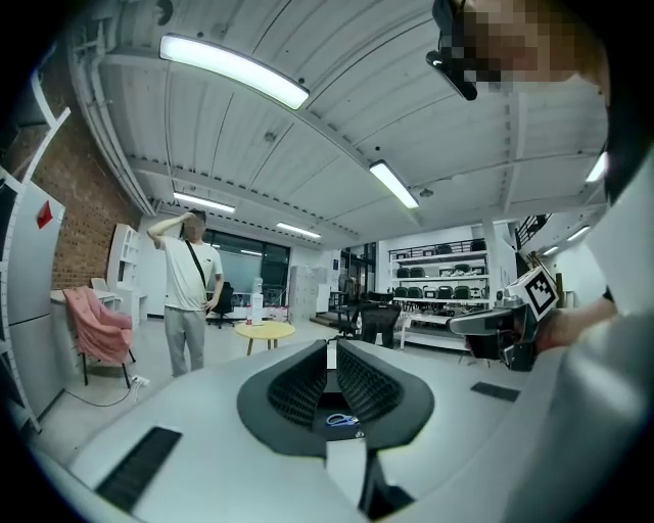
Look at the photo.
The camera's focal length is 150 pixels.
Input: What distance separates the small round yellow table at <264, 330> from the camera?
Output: 1.4 m
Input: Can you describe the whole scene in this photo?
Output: This is a wide fisheye view of a large indoor workspace with a white ceiling, a brick wall and shelves holding dark items. A person in a light t-shirt and grey pants stands near a round yellow table, and another person is partly visible close to the camera on the right. A black gripper is in the foreground, and a pink cloth hangs over a chair on the left.
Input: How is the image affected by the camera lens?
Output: The wide fisheye lens bends straight lines and leaves dark, rounded corners.
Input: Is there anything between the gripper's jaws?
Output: A small item with blue looped handles, which looks like a pair of scissors, is visible between the jaws, but it isn't clear whether they are gripping it.
